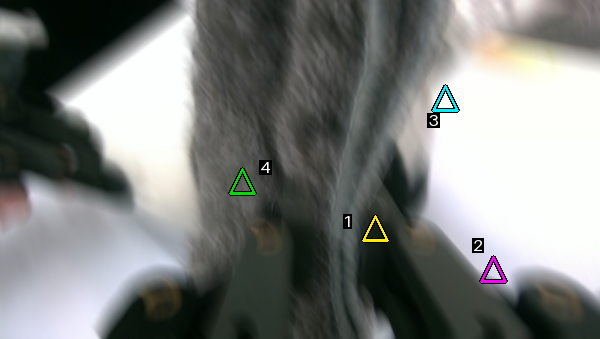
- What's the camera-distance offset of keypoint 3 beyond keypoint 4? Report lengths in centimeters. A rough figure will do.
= 18
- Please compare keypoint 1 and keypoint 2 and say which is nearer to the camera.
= keypoint 1
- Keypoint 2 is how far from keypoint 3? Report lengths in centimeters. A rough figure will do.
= 16
